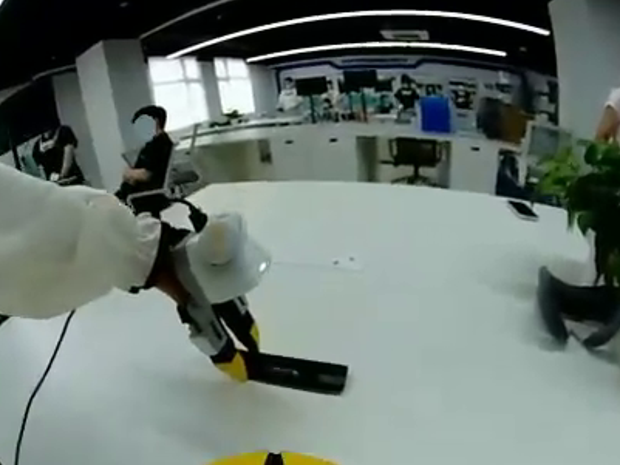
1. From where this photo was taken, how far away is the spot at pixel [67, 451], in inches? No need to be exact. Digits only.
9
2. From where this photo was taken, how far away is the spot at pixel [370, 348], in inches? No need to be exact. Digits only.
16
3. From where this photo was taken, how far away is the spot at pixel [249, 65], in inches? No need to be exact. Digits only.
203
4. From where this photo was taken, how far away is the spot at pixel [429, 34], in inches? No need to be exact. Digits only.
159
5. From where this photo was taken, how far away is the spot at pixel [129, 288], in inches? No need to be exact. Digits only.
11
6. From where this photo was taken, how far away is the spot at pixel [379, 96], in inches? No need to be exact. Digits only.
175
